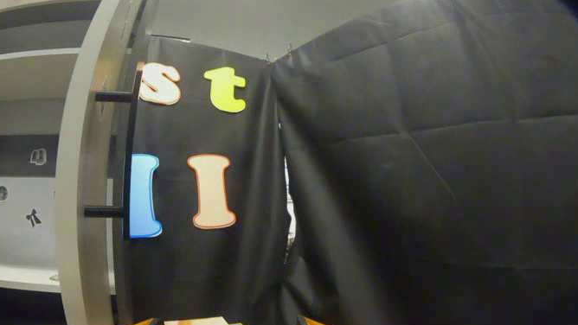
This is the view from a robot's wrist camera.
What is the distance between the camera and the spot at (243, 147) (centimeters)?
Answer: 115.5cm
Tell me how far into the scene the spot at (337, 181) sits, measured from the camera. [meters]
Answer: 0.975m
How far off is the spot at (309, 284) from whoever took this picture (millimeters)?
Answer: 1006mm
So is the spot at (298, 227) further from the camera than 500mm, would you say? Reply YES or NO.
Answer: YES
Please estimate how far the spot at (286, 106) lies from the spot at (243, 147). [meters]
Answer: 0.302m
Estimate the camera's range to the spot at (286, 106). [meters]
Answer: 1.252m
